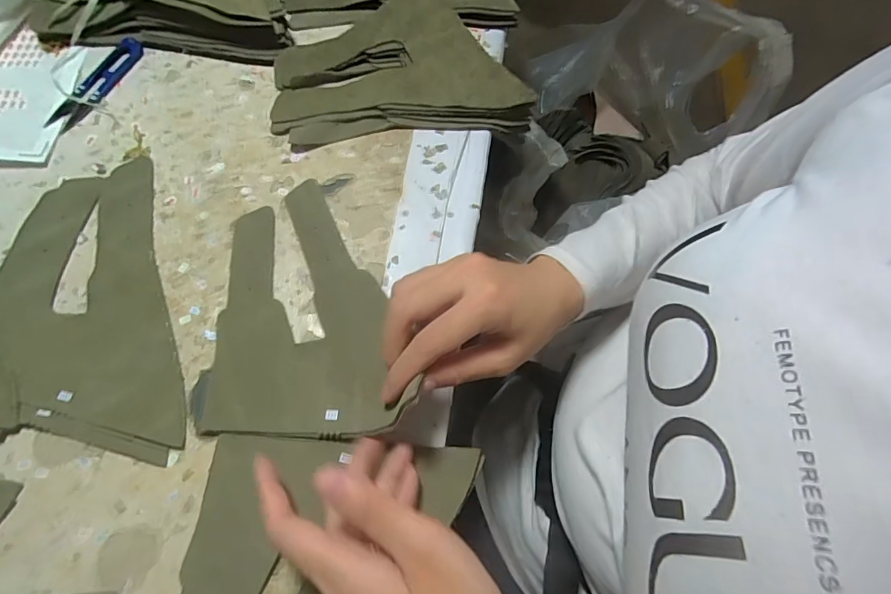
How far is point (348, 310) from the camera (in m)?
0.289
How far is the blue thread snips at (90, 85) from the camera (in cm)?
38.6
